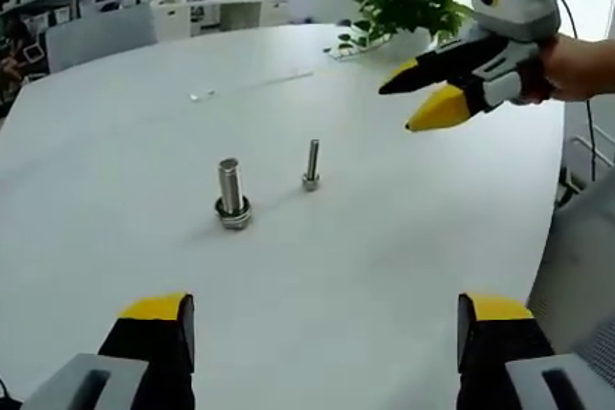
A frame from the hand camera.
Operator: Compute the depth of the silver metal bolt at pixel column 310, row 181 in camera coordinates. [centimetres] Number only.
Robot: 32.5
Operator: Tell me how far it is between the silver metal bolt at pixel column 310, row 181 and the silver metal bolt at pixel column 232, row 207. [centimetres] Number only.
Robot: 9.7
